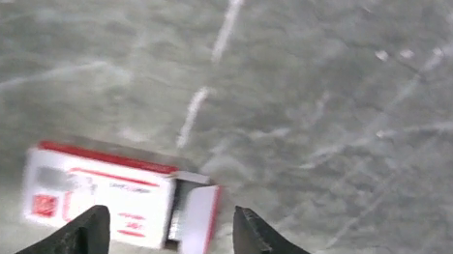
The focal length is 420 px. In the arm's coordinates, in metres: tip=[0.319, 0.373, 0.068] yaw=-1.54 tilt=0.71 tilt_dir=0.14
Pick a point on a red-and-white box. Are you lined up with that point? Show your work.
Red-and-white box: pixel (160, 199)
Spot straight below the gripper: (184, 191)
Error right in the picture ≈ -0.010 m
Error up in the picture ≈ -0.004 m
Picture right, in the arm's axes = (cos(yaw), sin(yaw)) = (cos(-1.54), sin(-1.54)) = (0.031, -1.000)
Picture up, in the arm's axes = (-sin(yaw), cos(yaw)) = (1.000, 0.031)
Move = error right · picture right + error up · picture up = -0.010 · (0.031, -1.000) + (-0.004) · (1.000, 0.031) = (-0.004, 0.010) m
Goal = tip + move = (0.319, 0.373) + (-0.004, 0.010) = (0.315, 0.383) m
Distance to move = √((-0.004)² + 0.010²) = 0.011 m
Lined up (within 0.02 m)? 0.011 < 0.02, so yes
